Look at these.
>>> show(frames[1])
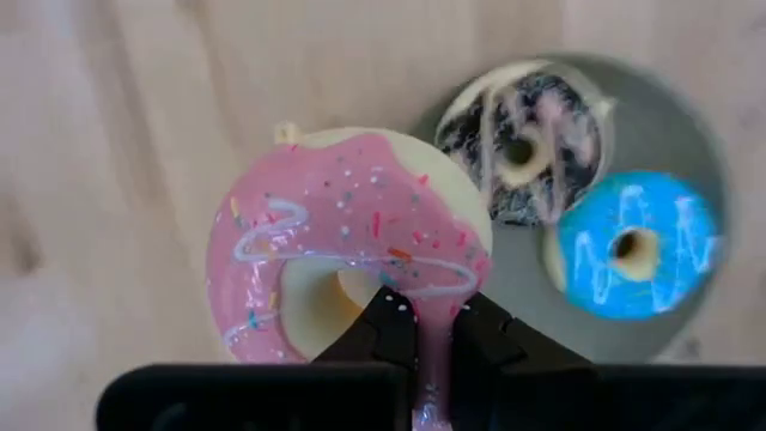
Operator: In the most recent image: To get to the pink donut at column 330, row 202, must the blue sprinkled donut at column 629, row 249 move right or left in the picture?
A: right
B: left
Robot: B
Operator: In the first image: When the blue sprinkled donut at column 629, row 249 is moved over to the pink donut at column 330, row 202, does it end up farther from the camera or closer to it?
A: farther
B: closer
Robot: B
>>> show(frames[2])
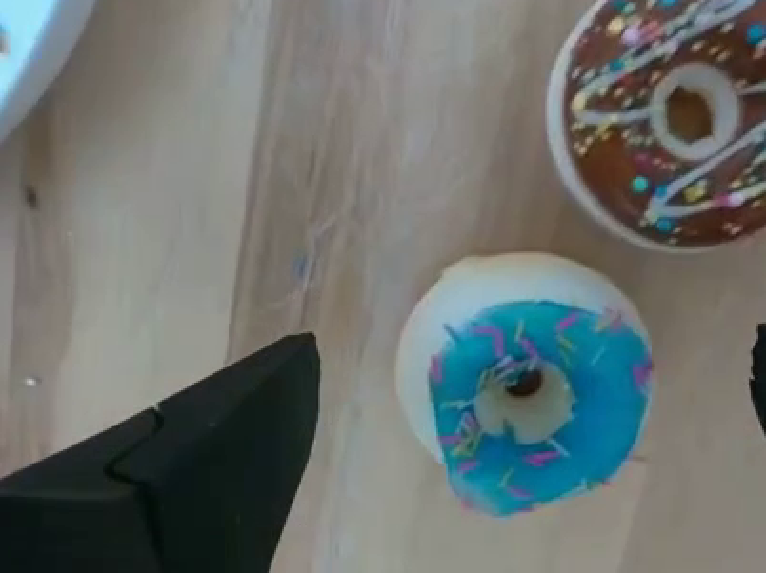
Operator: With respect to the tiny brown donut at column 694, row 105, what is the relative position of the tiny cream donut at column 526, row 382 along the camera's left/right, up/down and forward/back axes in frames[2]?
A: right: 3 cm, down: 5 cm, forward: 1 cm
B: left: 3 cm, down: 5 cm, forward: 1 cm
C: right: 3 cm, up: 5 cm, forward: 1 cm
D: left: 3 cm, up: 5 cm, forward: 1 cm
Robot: B
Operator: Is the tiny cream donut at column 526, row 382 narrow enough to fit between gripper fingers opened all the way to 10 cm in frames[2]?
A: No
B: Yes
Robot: B
